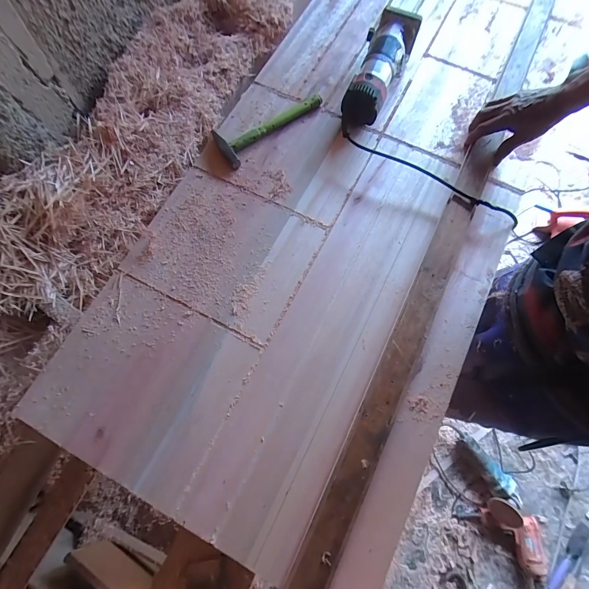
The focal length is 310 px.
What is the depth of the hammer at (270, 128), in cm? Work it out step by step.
Edge pixels: (212, 138), (322, 100)
Real size parallel to the image plane ≈ 23.1 cm
Size in the image = √((322 - 212)² + (138 - 100)²) = 116 px
Distance from the camera = focal length × real size / size in the image = 310 × 23.1 / 116 = 61.7 cm
